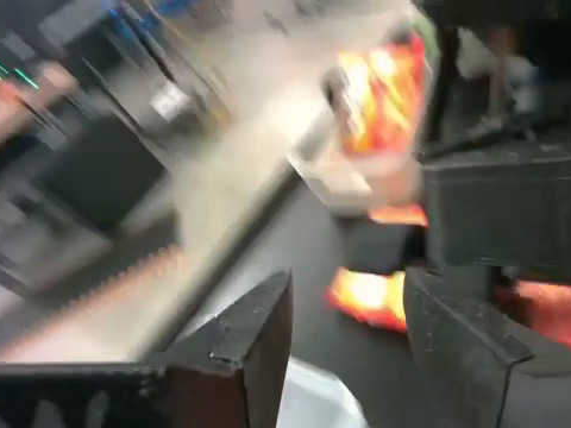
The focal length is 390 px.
pixel x=493, y=285 or pixel x=54, y=232 farther away: pixel x=54, y=232
farther of pixel x=217, y=46 and pixel x=386, y=250: pixel x=217, y=46
3D dist pixel x=54, y=232 to pixel x=44, y=75: 1.16 m
pixel x=49, y=175 depth estimate: 2.26 m
lens-to-pixel x=24, y=32 distance: 2.66 m
